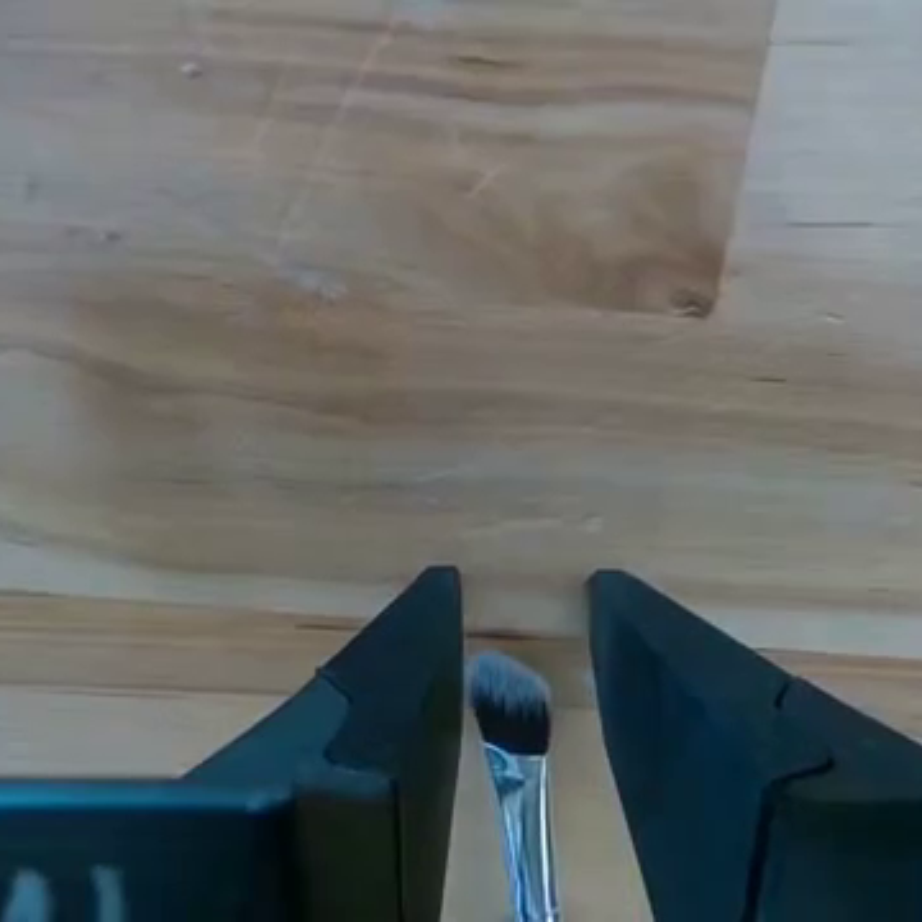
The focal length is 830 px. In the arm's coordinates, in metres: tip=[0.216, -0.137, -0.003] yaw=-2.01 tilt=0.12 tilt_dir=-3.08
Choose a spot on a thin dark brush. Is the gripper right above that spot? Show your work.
Thin dark brush: at (505, 687)
Going straight down, the gripper lands at: (541, 613)
Gap right in the picture ≈ -0.005 m
Gap up in the picture ≈ -0.010 m
Picture right, in the arm's axes = (cos(yaw), sin(yaw)) = (cos(-2.01), sin(-2.01)) = (-0.425, -0.905)
Picture up, in the arm's axes = (-sin(yaw), cos(yaw)) = (0.905, -0.425)
Move = gap right * picture right + gap up * picture up = -0.005 * (-0.425, -0.905) + (-0.010) * (0.905, -0.425) = (-0.007, 0.009) m
New position = tip + move = (0.216, -0.137) + (-0.007, 0.009) = (0.209, -0.128) m
Distance to move = sqrt((-0.007)^2 + 0.009^2) = 0.011 m
Lined up (within 0.02 m)? 0.011 < 0.02, so yes
